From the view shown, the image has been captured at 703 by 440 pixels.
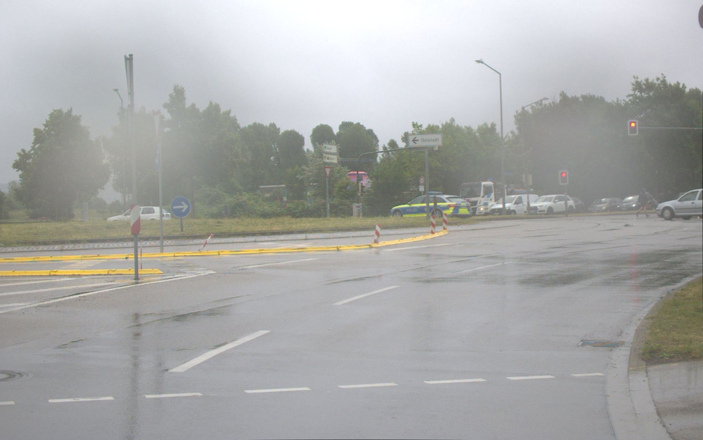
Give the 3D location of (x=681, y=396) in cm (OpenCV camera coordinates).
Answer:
(247, 134, 932)

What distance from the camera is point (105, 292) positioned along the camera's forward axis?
712 inches

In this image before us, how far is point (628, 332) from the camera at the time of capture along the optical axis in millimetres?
13162

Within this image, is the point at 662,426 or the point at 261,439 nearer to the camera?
the point at 261,439

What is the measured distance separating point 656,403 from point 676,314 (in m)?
4.98

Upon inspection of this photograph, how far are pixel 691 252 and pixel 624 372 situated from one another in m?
2.34

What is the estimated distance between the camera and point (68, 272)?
2184 cm

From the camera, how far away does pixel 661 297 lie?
56.5 ft

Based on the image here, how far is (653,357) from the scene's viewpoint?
11139 millimetres

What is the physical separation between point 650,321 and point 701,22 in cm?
636

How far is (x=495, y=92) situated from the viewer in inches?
1772

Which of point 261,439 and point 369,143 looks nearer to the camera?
point 261,439

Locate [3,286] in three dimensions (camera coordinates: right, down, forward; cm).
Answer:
(-536, 110, 1942)

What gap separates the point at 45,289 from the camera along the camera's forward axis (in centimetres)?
1873

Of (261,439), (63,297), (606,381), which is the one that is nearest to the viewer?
(261,439)

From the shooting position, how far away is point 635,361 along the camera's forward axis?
1127cm

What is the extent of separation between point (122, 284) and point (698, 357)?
11.3 m

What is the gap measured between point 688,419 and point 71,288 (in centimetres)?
1230

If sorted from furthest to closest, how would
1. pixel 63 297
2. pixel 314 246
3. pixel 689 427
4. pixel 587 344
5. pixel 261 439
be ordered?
pixel 314 246
pixel 63 297
pixel 587 344
pixel 689 427
pixel 261 439

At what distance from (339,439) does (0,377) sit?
11.7 feet

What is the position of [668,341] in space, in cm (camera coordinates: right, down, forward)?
(297, 116, 1167)

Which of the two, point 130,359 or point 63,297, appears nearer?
point 63,297

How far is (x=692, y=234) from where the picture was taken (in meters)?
8.56
